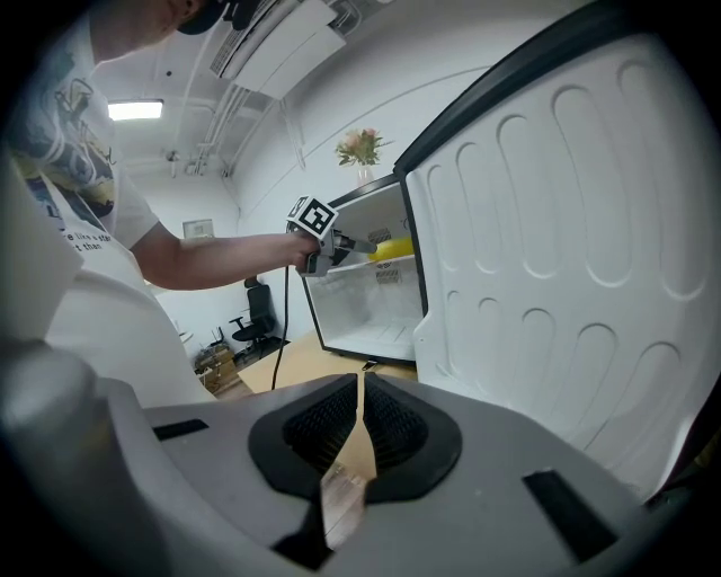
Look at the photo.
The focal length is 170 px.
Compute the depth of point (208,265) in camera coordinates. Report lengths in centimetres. Around 23.6 centimeters.
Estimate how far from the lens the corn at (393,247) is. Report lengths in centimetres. Estimated at 41.1 centimeters.
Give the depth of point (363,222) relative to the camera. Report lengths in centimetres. It's 57.0 centimeters away.
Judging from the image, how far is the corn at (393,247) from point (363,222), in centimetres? About 21.7 centimeters apart.
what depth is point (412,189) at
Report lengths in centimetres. Close to 23.5 centimeters.
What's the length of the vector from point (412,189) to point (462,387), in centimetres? I get 33.6 centimeters.
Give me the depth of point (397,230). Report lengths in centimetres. 54.8 centimeters.
